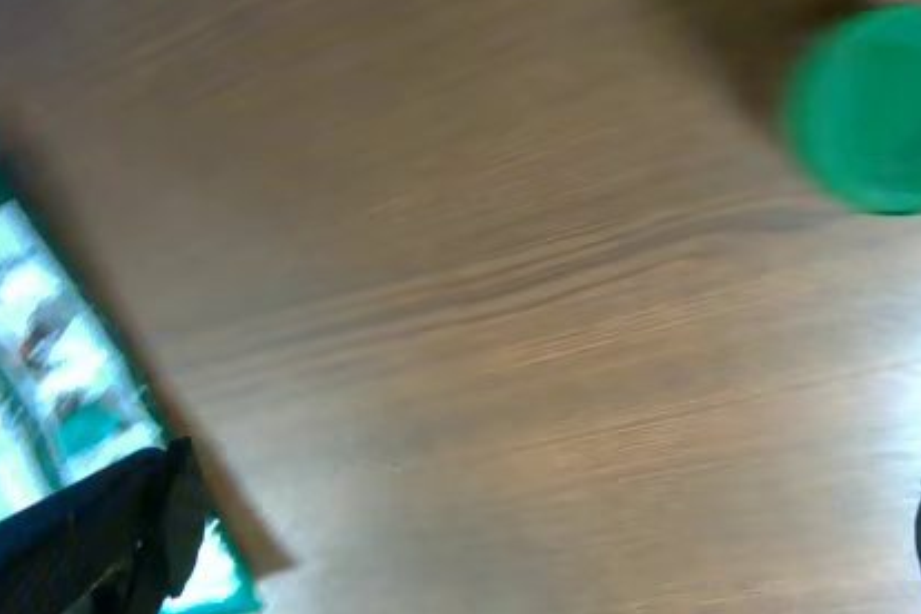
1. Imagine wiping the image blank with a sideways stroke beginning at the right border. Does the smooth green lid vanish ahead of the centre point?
Yes
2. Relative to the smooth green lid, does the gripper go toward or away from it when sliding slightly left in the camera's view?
Away from
